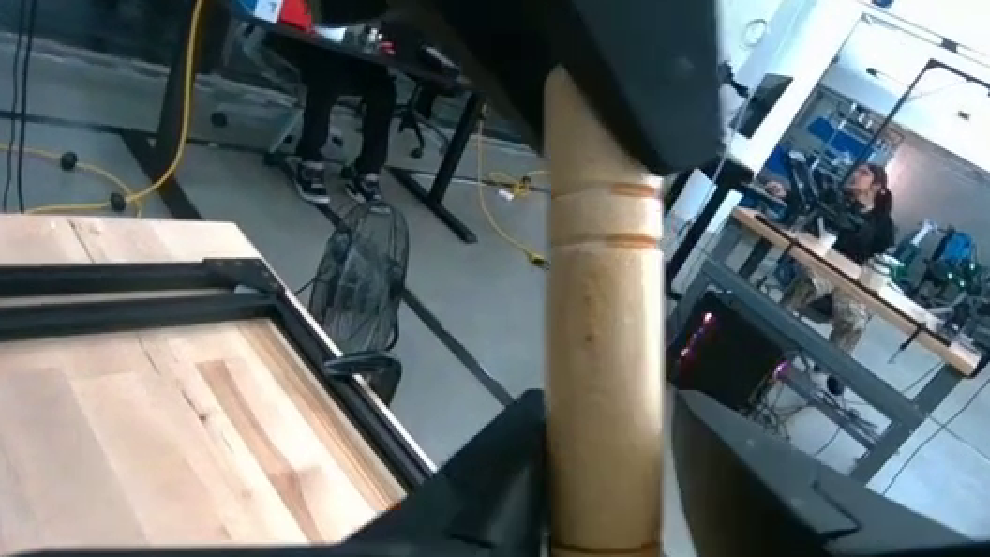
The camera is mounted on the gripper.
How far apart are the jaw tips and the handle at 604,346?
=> 2.8 centimetres
